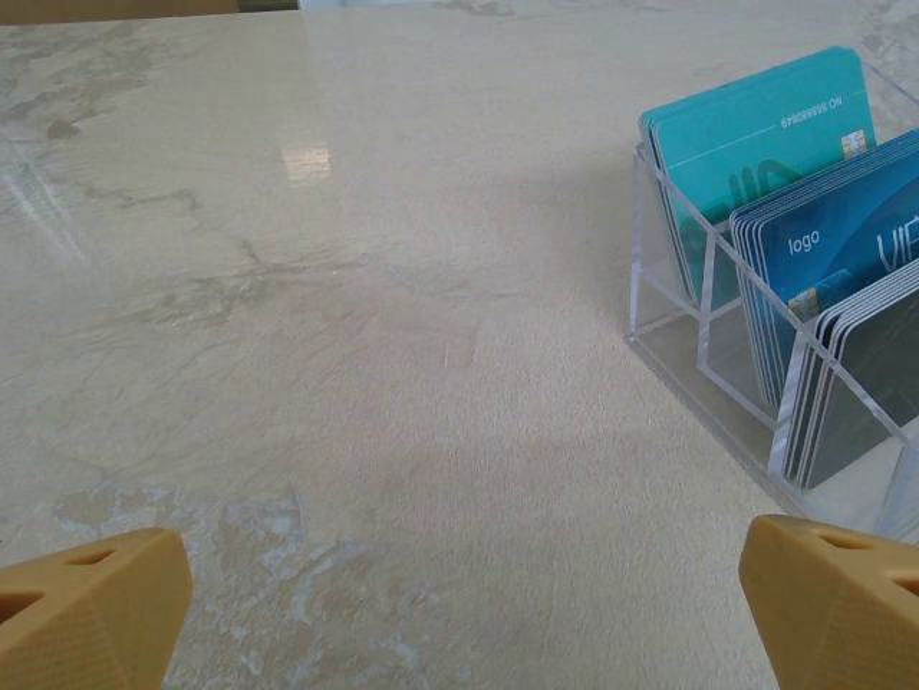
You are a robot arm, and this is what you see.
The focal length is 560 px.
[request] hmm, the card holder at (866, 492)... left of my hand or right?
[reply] Right
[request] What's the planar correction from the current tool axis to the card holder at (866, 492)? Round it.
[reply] Right 12 centimeters, then down 4 centimeters
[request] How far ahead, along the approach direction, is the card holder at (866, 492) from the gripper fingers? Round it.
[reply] 5 centimeters
